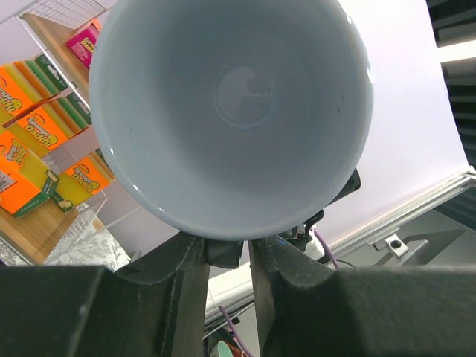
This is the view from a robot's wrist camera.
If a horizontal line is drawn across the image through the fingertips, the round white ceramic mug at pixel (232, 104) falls above it.
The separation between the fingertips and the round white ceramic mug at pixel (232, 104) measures 5.7 centimeters.
